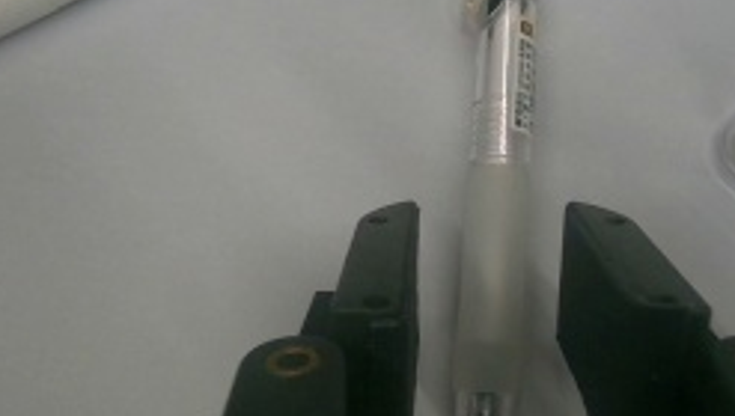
The estimated distance from the point at column 730, row 96 to the pen seen at column 495, row 156 is 5.0 cm.
In camera coordinates, the pen seen at column 495, row 156 has a depth of 11.8 cm.
The point at column 40, row 117 is at a depth of 14.0 cm.
The point at column 299, row 408 and the point at column 141, row 191 differ in depth, and the closer of them is the point at column 299, row 408.
Measured from the camera, the point at column 578, row 111 is 12.5 cm away.
